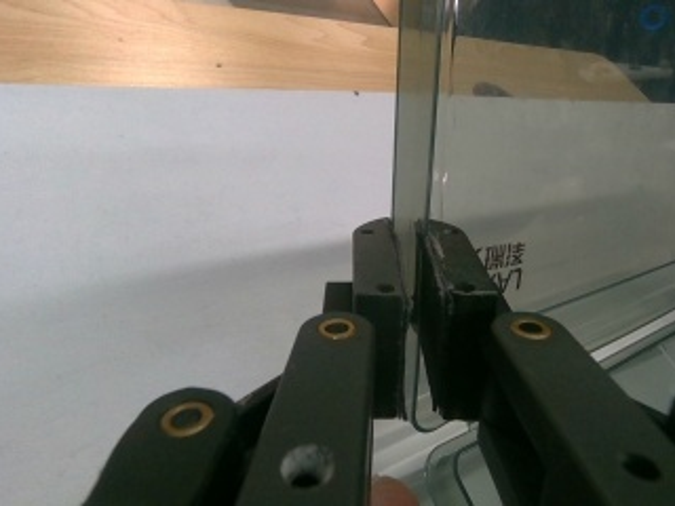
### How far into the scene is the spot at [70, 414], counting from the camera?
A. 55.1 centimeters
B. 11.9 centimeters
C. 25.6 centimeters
B.

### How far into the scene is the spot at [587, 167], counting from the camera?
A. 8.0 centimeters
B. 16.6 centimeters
B.

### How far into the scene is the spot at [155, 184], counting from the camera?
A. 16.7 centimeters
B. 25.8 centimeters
A.

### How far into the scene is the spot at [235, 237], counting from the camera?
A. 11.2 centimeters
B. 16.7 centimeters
B.

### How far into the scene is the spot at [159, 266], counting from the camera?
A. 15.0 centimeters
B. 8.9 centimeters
A.

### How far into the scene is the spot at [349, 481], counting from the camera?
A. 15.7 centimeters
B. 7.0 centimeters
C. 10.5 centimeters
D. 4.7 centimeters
D.

